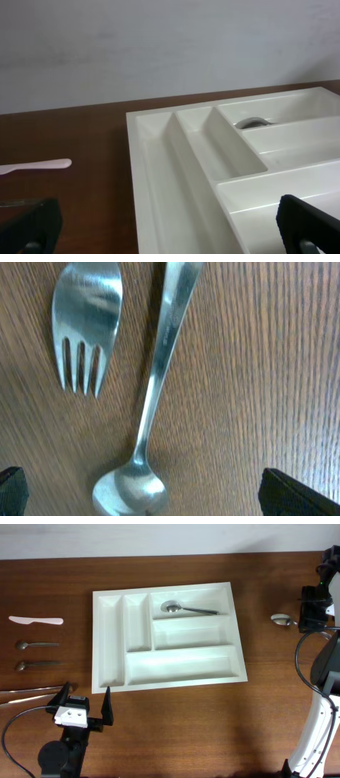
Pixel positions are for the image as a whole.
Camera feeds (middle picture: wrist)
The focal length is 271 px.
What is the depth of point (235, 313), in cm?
11.6
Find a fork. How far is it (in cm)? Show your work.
Position in the image: (86, 313)
Edges: (52, 308), (120, 317)
Span in the image = sqrt((120 - 52)^2 + (317 - 308)^2) = 69 px
Actual span ≈ 2.7 cm
Depth = focal length * actual span / span in the image = 271 * 2.7 / 69 = 10.6 cm
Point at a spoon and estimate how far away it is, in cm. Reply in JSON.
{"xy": [150, 400], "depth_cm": 13.4}
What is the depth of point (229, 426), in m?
0.139
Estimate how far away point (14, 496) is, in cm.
8.8
